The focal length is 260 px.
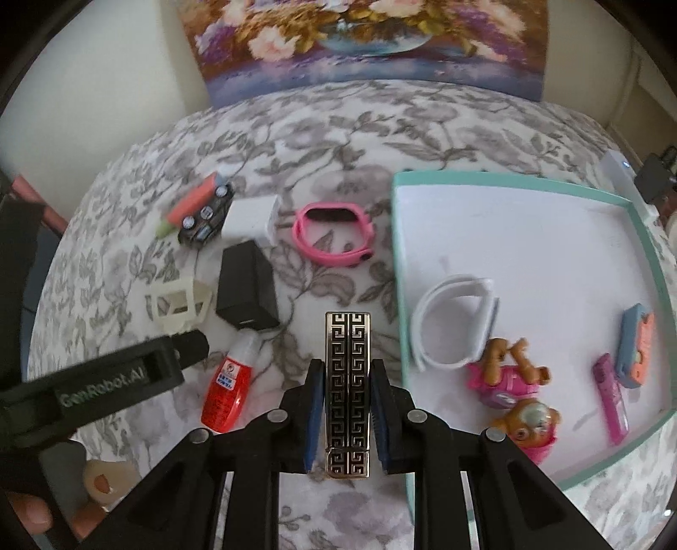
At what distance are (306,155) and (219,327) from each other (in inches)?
7.33

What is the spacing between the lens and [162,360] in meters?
0.075

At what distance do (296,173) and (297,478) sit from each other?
0.839 ft

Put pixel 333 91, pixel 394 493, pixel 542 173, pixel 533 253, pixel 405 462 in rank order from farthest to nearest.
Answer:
pixel 333 91 > pixel 542 173 > pixel 533 253 > pixel 394 493 > pixel 405 462

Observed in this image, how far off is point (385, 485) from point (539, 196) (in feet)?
0.832

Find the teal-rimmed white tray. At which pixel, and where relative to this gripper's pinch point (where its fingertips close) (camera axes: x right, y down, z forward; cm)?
(398, 237), offset (3.2, -7.3, 2.2)

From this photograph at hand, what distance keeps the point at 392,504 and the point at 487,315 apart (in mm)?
127

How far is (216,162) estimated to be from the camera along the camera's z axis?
26.8 centimetres

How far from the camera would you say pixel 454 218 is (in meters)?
0.181

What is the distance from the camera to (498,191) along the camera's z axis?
0.173 metres

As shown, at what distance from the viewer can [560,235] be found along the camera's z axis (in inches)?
6.33

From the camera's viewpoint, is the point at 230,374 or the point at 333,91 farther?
the point at 333,91

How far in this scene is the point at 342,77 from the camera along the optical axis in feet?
0.984

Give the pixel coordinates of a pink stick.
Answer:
(612, 396)

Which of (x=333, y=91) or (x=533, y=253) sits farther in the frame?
(x=333, y=91)

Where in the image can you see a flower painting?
(364, 47)

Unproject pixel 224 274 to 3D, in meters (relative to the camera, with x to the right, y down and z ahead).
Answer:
(-0.077, -0.015, 0.156)

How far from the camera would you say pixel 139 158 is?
359 millimetres

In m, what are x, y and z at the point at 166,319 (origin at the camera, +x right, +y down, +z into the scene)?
(-0.139, 0.017, 0.170)

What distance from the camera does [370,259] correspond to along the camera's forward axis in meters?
0.184
